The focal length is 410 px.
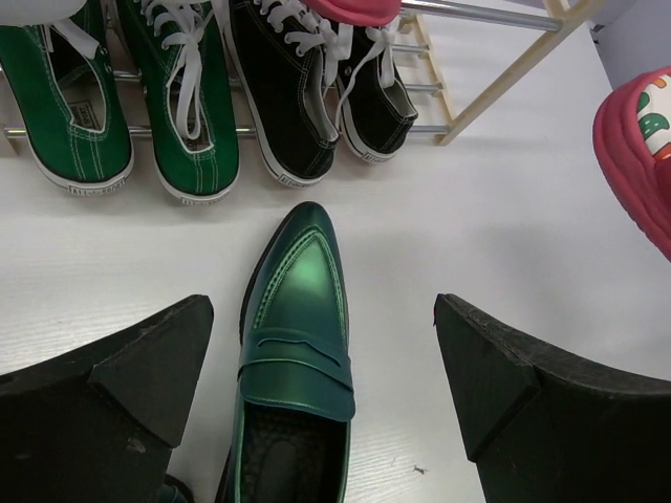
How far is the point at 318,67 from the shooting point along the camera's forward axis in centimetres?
35.0

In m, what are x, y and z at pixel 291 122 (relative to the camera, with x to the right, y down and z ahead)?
(-0.040, -0.115, 0.348)

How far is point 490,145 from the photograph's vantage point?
21.60 inches

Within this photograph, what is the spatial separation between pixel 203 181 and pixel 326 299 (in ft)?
0.441

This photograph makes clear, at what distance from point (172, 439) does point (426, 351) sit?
340mm

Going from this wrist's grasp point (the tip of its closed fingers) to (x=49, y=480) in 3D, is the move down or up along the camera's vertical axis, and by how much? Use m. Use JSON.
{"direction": "down", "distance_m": 0.022}

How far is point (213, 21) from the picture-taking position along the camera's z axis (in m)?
0.375

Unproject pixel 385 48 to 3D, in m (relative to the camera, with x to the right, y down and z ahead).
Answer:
(0.043, -0.192, 0.375)

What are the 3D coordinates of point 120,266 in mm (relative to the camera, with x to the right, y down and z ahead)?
(-183, 8, 342)

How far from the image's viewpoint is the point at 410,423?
1.294 feet

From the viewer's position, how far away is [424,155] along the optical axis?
0.501m

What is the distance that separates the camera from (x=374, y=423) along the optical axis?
382mm

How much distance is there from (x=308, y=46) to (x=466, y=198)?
0.264 m

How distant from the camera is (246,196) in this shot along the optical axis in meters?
0.402

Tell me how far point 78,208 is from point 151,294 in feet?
0.316

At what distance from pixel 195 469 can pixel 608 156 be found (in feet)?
1.294

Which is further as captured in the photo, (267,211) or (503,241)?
(503,241)

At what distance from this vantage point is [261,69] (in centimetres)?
37.0

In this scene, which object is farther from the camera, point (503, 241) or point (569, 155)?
point (569, 155)

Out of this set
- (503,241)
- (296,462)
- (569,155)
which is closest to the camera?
(296,462)

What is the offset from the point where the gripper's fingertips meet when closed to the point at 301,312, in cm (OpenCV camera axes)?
(-2.3, 2.7, 17.3)

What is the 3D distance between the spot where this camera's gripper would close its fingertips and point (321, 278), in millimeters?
197

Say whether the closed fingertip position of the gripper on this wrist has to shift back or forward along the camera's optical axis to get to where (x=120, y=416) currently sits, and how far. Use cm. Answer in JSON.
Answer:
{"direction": "back", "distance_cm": 6.1}

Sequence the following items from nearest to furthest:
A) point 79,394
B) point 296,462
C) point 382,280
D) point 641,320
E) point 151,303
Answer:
point 79,394 → point 296,462 → point 151,303 → point 382,280 → point 641,320

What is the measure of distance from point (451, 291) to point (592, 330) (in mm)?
215

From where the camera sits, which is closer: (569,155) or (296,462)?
(296,462)

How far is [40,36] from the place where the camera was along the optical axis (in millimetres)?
271
